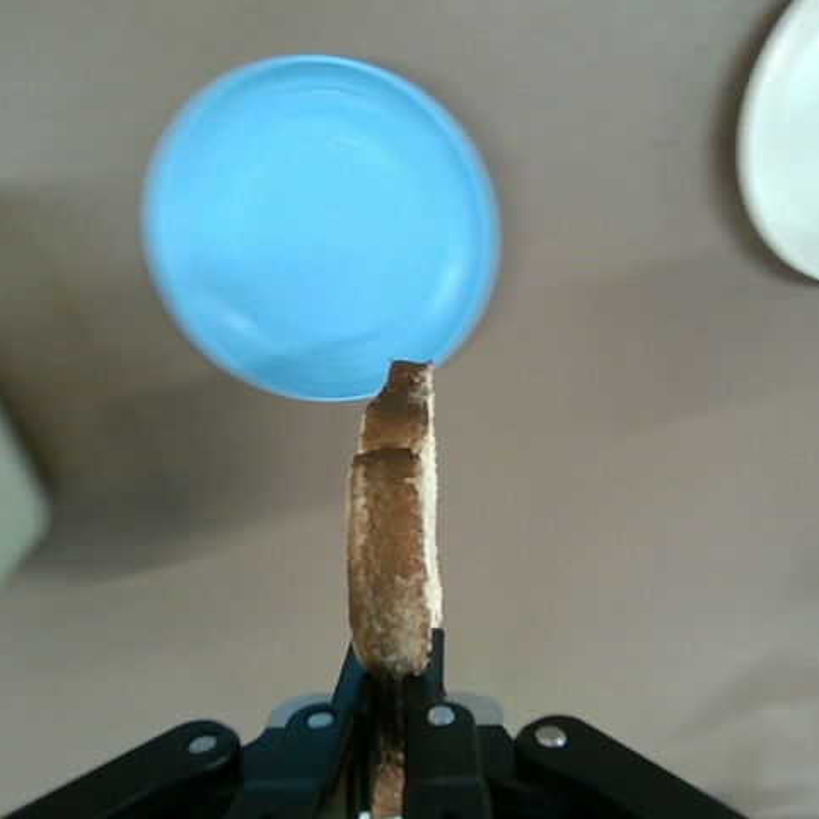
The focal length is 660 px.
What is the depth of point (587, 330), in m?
0.45
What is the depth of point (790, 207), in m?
0.41
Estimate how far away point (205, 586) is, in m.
0.51
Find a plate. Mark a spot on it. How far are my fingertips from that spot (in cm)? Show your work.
Where the fingertips would meet: at (399, 666), depth: about 16.4 cm
Plate: at (323, 217), depth: about 39.7 cm
Ahead = object depth - fingertip depth = 39.7 - 16.4 = 23.3 cm
Right of the fingertips: about -6.0 cm
Down from the fingertips: about -18.2 cm
Distance = sqrt(ahead^2 + right^2 + down^2) = sqrt(23.3^2 + (-6.0)^2 + (-18.2)^2) = 30.2 cm
